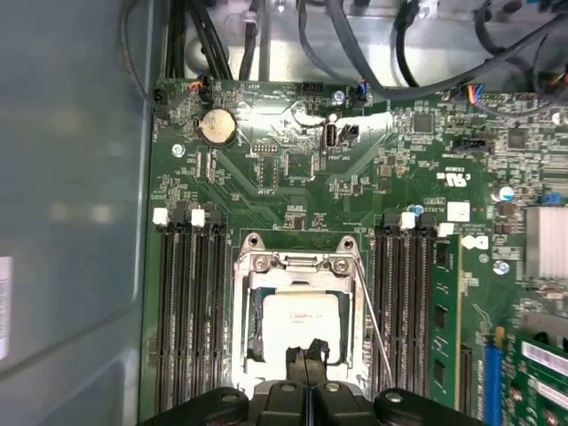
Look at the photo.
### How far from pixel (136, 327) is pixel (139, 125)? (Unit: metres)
0.115 metres.

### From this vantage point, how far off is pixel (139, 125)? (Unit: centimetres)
19.9 centimetres.

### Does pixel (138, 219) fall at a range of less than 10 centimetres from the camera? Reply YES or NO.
NO.

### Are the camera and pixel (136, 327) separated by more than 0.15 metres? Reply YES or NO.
YES.

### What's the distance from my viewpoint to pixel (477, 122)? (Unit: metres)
0.214 metres.

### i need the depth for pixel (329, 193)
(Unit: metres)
0.211 metres.

